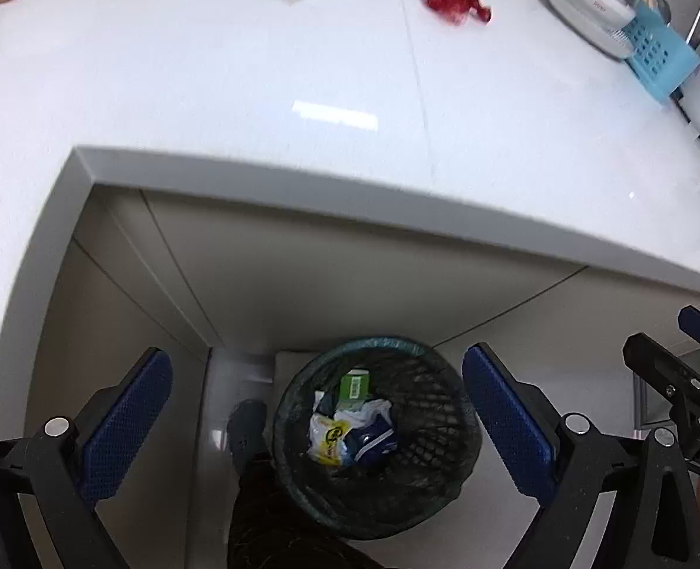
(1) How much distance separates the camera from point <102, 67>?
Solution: Seen from the camera, point <102, 67> lies at a depth of 170 mm.
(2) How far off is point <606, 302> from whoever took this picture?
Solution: The camera's distance to point <606, 302> comes out to 375 mm.
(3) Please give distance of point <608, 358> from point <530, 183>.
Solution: As the crow flies, point <608, 358> to point <530, 183> is 821 mm.
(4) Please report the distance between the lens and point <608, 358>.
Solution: In this image, the depth of point <608, 358> is roughly 751 mm.
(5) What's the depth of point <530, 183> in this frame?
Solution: Looking through the camera, point <530, 183> is about 207 mm away.
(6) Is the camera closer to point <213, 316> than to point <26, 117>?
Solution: no
